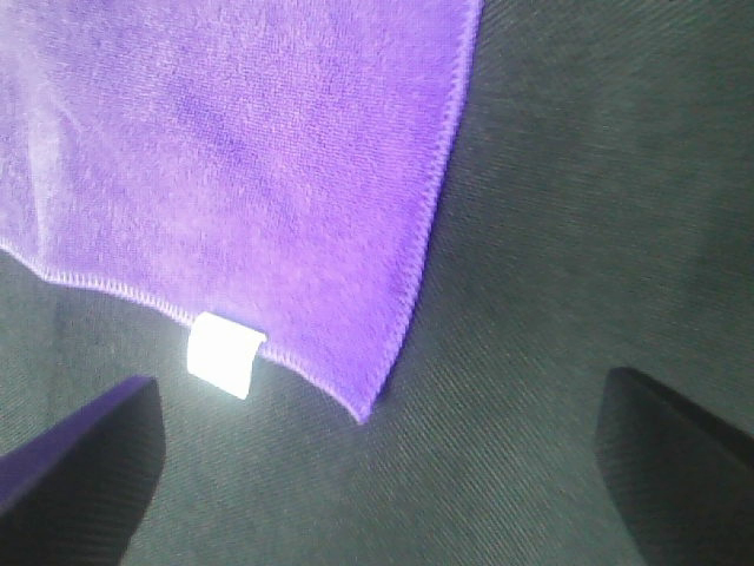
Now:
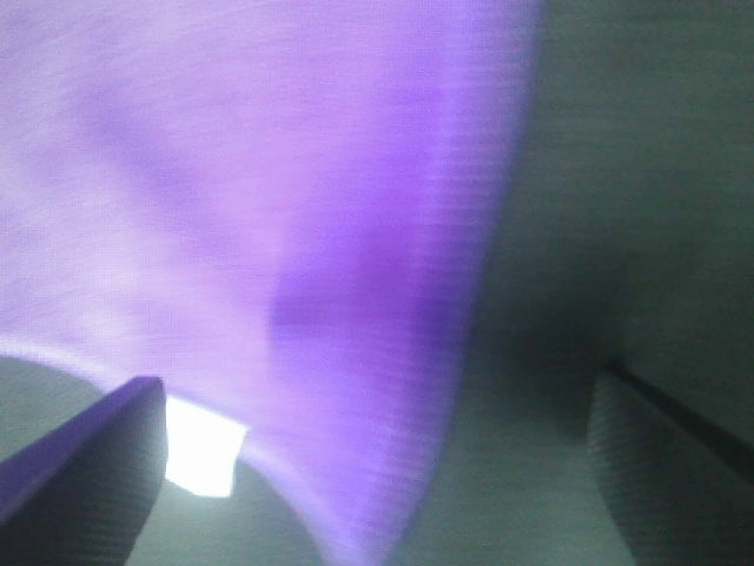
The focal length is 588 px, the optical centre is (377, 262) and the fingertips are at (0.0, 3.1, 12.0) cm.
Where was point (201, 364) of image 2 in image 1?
[236, 289]
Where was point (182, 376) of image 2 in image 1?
[221, 300]
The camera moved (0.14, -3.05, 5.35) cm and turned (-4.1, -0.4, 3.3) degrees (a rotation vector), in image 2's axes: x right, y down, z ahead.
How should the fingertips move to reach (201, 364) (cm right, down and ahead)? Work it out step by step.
Match in image 1: (236, 289)
Lens distortion: small
Without the rotation = (236, 289) rotated by (4.1, 0.4, -3.3) degrees = (241, 255)
Shift in y = 255 - 364 = -109 px
Pixels from centre = 255 - 262 = -7 px
Depth = (focal length * move down - pixels from centre * move ahead) / shift = (588 * (-3.05) - (-7) * 5.35) / (-109) = (-1793.4 - (-37.45)) / (-109) = -1755.95 / (-109) = 16.1 cm
Right of the camera = (x - centre x) * depth / focal length = (201 - 377) * 16.1 / 588 = -4.8 cm
Down from the camera = (y - centre y) * depth / focal length = (364 - 262) * 16.1 / 588 = 2.8 cm
Offset = (right, down, depth) - fingertips = (-4.8, 2.8, 16.1) - (0.0, 3.1, 12.0) = (-4.8, -0.3, 4.1) cm
Is that point where the fingertips would close? no
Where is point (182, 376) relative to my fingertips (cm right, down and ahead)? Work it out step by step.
Match in image 1: (221, 300)
Lens distortion: small
Without the rotation = (221, 300) rotated by (4.1, 0.4, -3.3) degrees = (227, 267)
Shift in y = 267 - 376 = -109 px
Pixels from centre = 267 - 262 = 5 px
Depth = (focal length * move down - pixels from centre * move ahead) / shift = (588 * (-3.05) - 5 * 5.35) / (-109) = (-1793.4 - 26.75) / (-109) = -1820.15 / (-109) = 16.7 cm
Right of the camera = (x - centre x) * depth / focal length = (182 - 377) * 16.7 / 588 = -5.5 cm
Down from the camera = (y - centre y) * depth / focal length = (376 - 262) * 16.7 / 588 = 3.2 cm
Offset = (right, down, depth) - fingertips = (-5.5, 3.2, 16.7) - (0.0, 3.1, 12.0) = (-5.5, 0.1, 4.7) cm
Is that point where the fingertips would close? no
